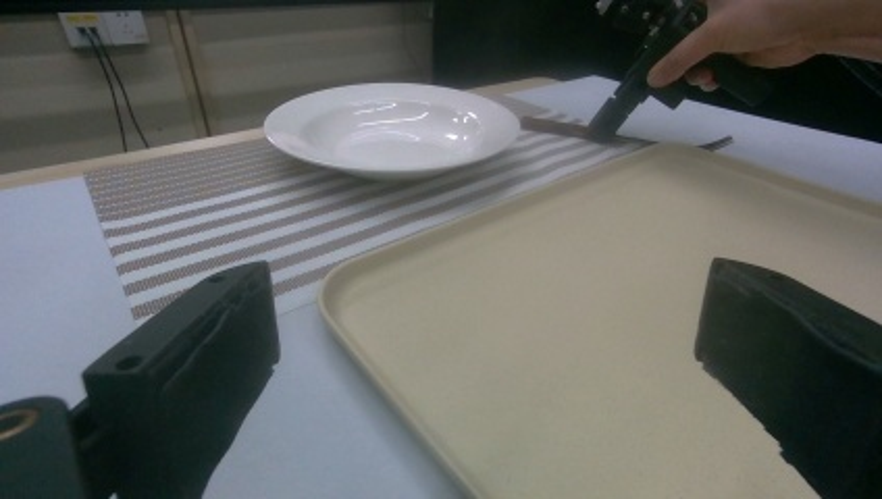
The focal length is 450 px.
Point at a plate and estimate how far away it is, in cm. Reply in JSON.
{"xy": [390, 125], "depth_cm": 43.9}
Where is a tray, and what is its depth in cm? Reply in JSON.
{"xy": [581, 281], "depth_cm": 25.7}
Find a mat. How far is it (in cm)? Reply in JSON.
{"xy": [209, 196], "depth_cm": 33.1}
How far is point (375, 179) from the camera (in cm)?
35.9
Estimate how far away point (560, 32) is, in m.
1.121
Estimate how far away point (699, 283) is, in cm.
25.9
